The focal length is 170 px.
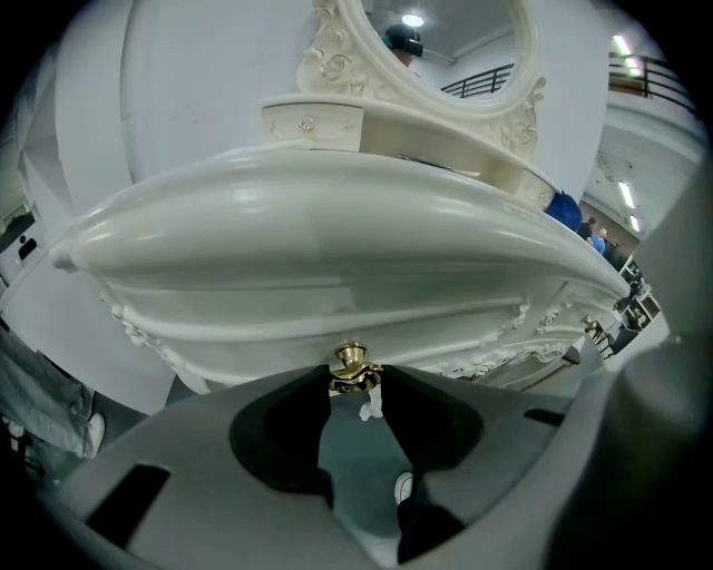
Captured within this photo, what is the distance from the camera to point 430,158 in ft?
1.087

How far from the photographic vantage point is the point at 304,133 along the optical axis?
209 millimetres

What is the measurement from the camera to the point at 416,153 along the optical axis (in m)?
0.319

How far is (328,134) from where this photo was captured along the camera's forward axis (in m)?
0.218

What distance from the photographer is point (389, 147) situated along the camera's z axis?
30.3 cm

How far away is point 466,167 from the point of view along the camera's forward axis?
32.8 cm

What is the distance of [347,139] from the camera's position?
0.230 metres

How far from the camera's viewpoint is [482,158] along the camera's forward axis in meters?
0.276
